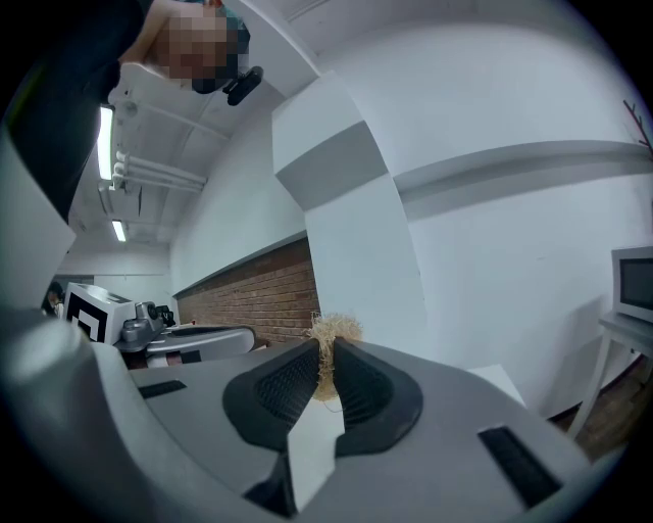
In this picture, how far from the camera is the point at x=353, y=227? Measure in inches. Looks like 22.4 in.
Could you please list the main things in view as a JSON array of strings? ["black gripper fingers", "straw-like bristly bundle", "white walls", "brick wall section", "ceiling lights", "ceiling pipes", "microwave-like appliance", "white table", "person with blurred face", "box with black-and-white marker"]
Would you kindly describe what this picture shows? A wide-angle view from a gripper shows its black fingers around a pale object with straw-like bristles in a white-walled room, with a person leaning in at the top left.
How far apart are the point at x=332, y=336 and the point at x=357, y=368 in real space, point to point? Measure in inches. They're about 1.4 in apart.
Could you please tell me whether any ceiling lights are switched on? Yes, there are lit ceiling lights on the left.
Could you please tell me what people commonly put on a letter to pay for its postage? A postage stamp
